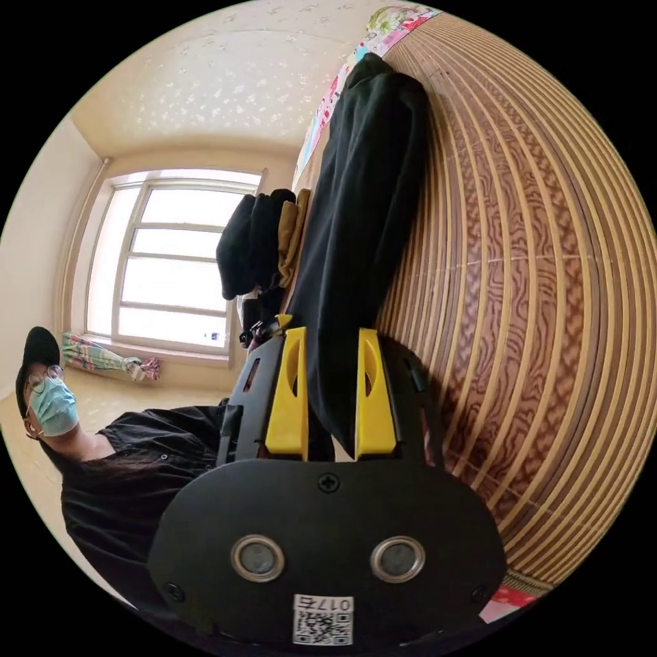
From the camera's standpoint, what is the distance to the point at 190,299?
161.0cm

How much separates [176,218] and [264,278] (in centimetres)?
186.8

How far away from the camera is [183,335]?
5.356 ft

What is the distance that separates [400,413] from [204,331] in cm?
207.6

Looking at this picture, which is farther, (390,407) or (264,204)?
(264,204)

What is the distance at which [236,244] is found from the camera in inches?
20.27

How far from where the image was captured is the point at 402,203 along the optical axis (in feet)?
0.356

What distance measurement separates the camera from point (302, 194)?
52.7 cm

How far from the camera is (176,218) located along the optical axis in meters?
1.381

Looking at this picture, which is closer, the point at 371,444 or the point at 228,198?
the point at 371,444

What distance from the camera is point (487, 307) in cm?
7.2

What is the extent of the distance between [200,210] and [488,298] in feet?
7.738

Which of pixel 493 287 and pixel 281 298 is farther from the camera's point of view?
pixel 281 298

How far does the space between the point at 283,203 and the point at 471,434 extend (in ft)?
2.359

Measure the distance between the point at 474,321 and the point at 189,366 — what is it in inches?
82.67

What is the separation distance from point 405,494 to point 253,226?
677mm

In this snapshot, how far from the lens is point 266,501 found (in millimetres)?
39

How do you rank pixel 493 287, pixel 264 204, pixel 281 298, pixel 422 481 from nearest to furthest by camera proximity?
pixel 422 481, pixel 493 287, pixel 264 204, pixel 281 298

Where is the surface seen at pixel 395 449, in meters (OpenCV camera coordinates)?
(0.024, 0.041, 0.061)

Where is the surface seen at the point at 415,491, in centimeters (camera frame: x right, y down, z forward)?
(2.4, 4.3, 4.1)

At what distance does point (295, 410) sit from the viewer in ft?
0.236

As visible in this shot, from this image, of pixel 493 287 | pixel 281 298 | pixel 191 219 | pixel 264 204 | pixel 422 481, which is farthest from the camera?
pixel 191 219

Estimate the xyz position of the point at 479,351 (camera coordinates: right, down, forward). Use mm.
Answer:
(71, 7, 75)
